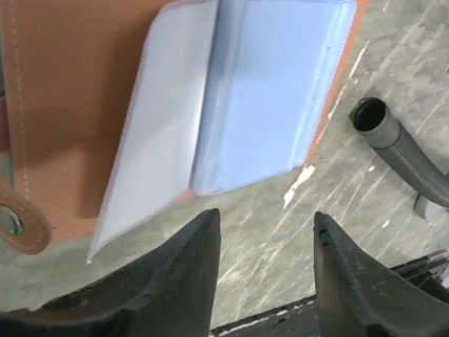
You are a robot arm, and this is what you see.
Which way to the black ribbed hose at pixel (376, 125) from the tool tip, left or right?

Right.

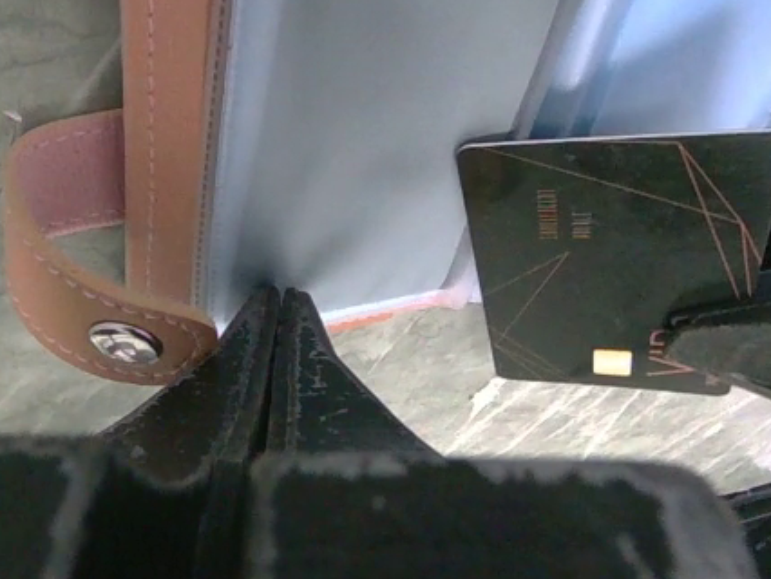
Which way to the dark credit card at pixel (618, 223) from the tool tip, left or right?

Right.

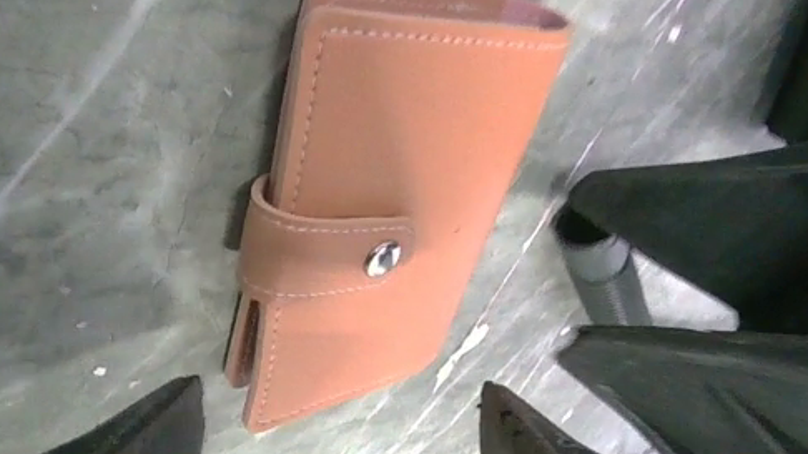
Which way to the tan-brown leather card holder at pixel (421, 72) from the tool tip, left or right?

Right.

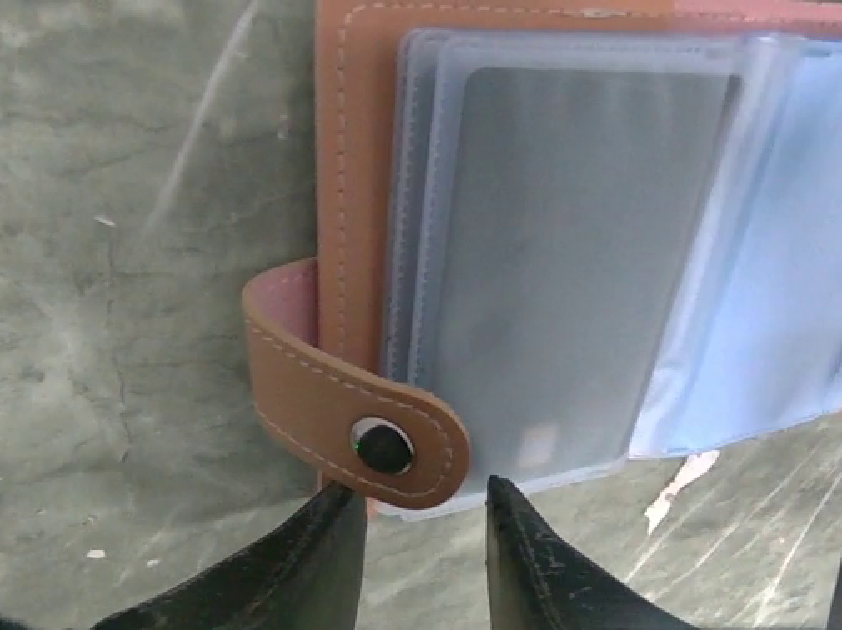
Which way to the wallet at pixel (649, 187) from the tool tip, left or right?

Right.

